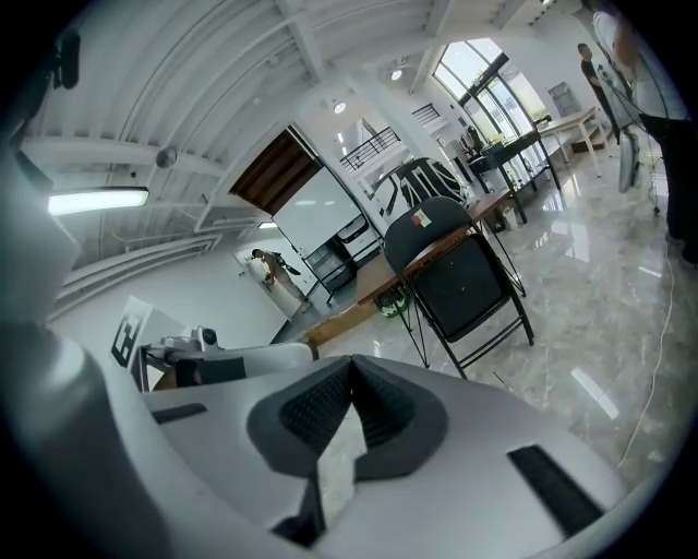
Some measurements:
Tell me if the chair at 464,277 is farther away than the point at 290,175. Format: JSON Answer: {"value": false}
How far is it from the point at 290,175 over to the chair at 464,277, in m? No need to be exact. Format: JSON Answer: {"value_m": 2.93}
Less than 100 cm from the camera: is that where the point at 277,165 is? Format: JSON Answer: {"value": false}
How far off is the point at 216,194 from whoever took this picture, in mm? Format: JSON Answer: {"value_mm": 1844}
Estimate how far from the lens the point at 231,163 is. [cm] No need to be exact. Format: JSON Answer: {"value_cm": 165}
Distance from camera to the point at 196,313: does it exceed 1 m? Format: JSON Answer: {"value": true}
